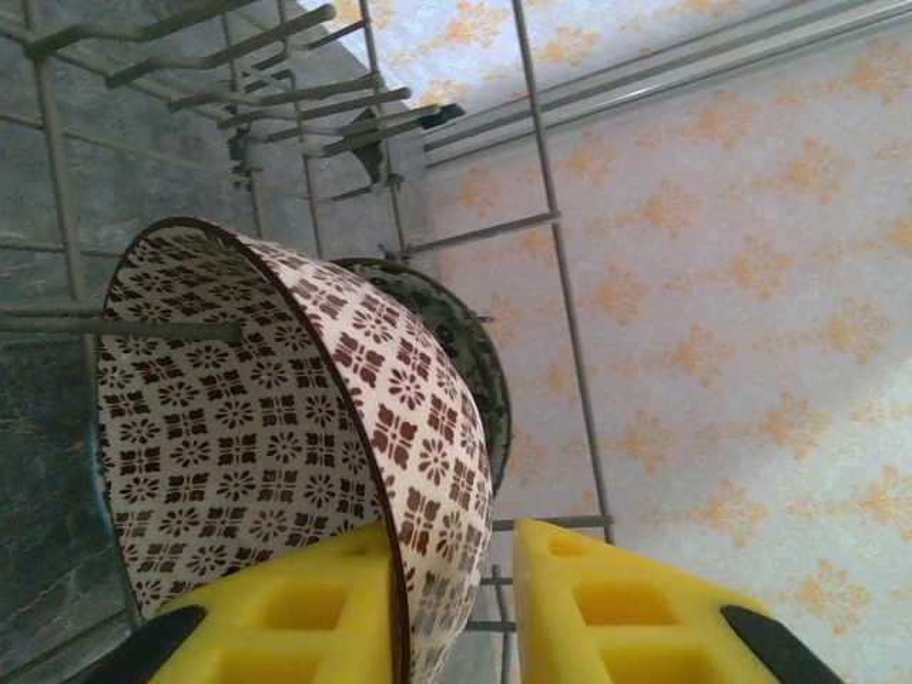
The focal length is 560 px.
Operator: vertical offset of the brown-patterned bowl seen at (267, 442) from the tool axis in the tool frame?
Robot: Shift 27 millimetres down.
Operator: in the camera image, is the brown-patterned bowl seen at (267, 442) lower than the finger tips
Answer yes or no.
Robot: No.
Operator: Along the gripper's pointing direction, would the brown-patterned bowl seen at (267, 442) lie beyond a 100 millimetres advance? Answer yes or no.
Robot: No.
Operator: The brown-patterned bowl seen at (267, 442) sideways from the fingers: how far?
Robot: My estimate is 58 millimetres to the left.
